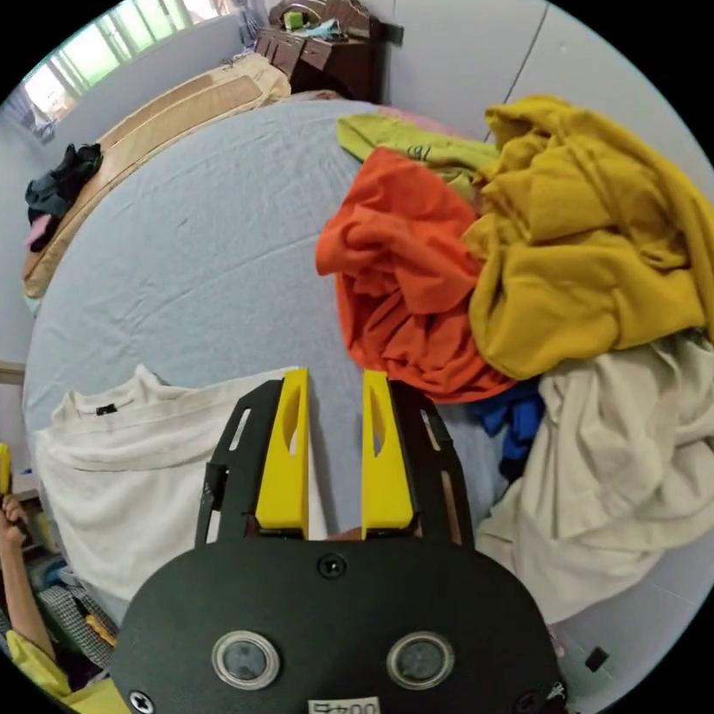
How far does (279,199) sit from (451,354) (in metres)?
0.34

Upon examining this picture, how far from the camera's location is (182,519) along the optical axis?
9.40 inches

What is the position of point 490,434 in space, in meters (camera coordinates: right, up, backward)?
(0.182, -0.099, -0.288)

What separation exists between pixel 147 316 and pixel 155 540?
0.37 metres

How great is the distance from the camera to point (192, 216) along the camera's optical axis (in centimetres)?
32.5

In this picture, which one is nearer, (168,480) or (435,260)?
(435,260)

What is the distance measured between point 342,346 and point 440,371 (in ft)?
0.42

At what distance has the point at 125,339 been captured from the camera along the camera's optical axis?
0.930ft

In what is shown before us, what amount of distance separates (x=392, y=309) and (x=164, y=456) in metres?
0.36

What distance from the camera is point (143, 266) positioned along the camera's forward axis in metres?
0.31

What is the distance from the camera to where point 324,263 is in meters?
0.20

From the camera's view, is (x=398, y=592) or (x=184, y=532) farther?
(x=184, y=532)

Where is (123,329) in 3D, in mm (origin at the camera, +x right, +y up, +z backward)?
(-389, 59, -286)

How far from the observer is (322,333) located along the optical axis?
11.81 inches

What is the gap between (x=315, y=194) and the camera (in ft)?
1.09

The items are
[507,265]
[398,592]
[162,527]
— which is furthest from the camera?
[162,527]

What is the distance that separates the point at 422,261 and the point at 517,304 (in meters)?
0.08

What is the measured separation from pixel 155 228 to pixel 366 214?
1.373 ft

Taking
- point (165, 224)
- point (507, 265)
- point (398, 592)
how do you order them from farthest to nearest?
point (165, 224) > point (507, 265) > point (398, 592)

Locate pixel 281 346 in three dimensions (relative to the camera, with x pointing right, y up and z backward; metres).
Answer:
(-0.095, 0.015, -0.295)

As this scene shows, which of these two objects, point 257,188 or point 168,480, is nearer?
point 168,480

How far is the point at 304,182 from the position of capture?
33.7cm

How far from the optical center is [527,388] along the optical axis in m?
0.21
